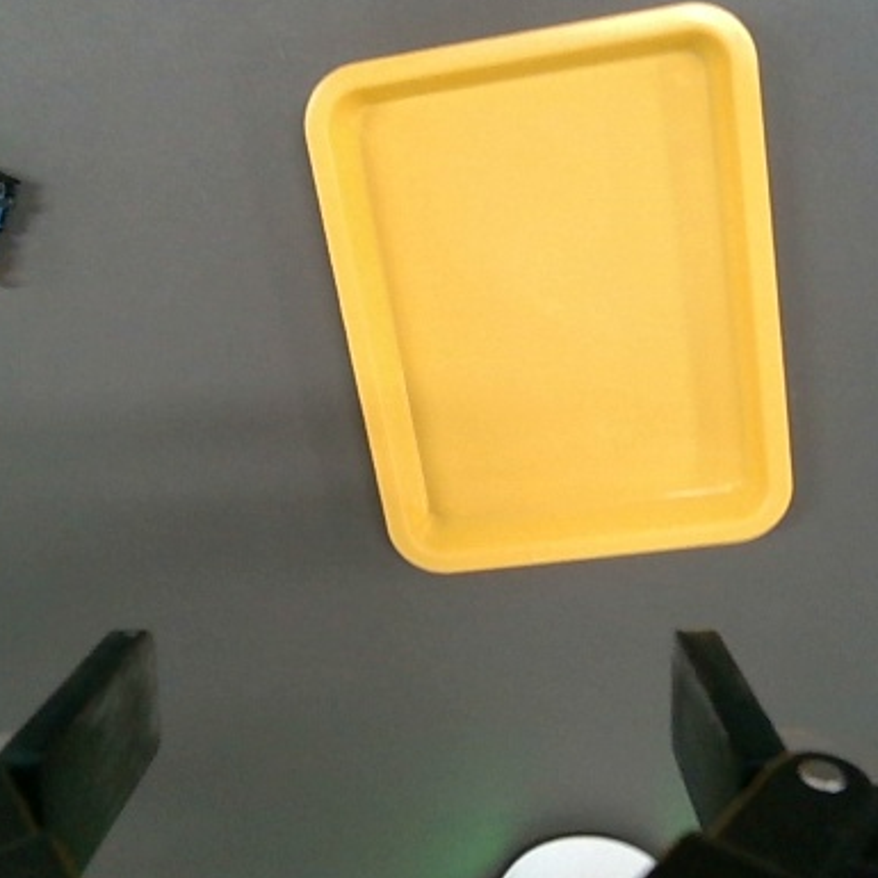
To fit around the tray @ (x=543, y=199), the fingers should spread eleven inches.
